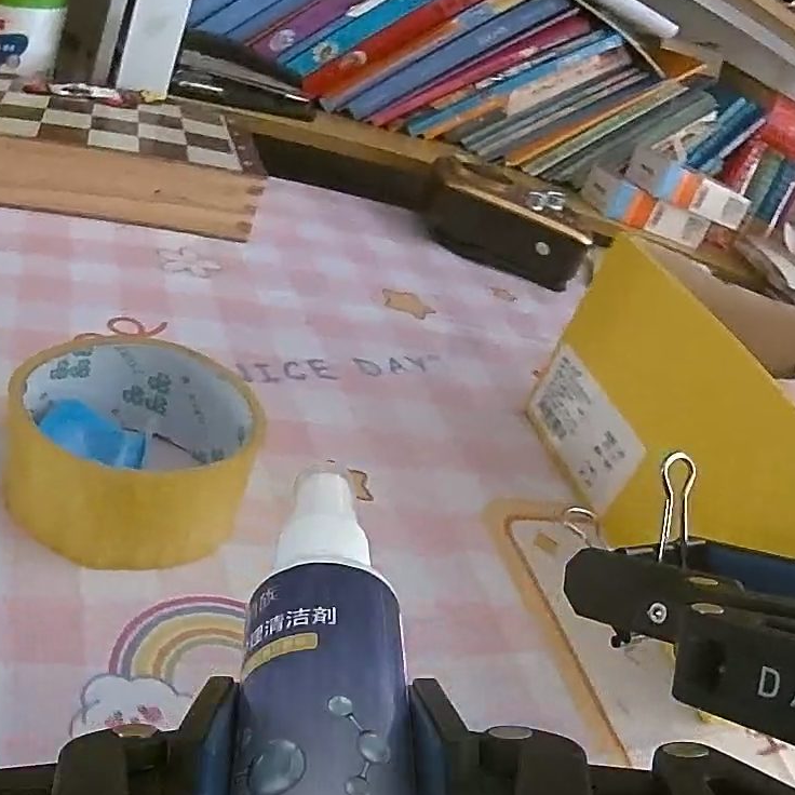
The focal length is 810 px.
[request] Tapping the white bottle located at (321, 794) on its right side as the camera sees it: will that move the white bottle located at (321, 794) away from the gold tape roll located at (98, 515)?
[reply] no
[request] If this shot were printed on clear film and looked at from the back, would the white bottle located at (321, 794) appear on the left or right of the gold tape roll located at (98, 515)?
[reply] left
